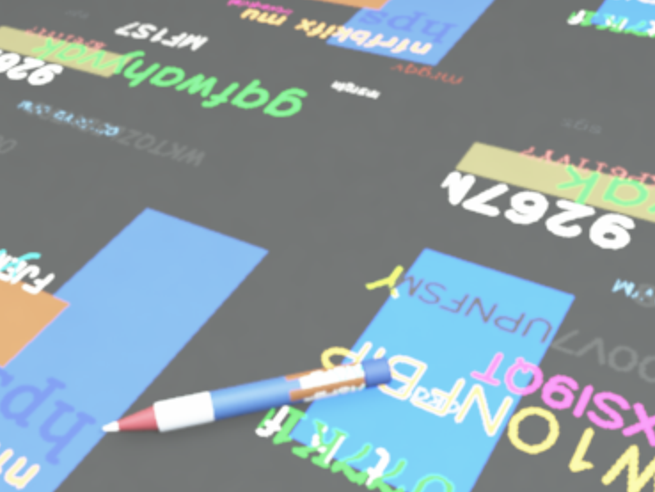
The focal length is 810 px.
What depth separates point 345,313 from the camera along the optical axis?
12.42 inches

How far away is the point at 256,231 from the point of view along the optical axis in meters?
0.354

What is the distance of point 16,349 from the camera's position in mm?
304

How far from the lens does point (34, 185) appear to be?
38.5 cm

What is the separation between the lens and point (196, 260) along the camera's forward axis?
0.341m

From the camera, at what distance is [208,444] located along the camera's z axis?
0.269 metres

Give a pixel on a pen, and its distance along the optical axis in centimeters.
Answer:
(260, 396), 27.3 centimeters

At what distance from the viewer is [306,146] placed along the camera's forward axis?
402mm

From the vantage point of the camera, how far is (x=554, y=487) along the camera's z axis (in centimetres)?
25.7
